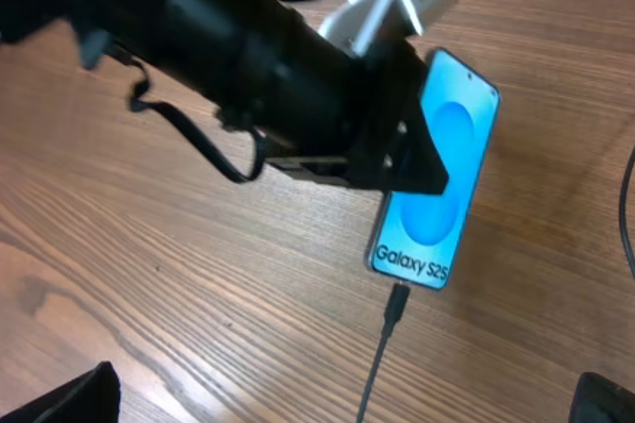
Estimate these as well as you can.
Prompt: How far ahead of the fingertips is the phone, measured along the gripper's pointing direction?
Response: 200 mm

Prompt: Relative to my fingertips, how far to the side is the phone?
Response: right by 48 mm

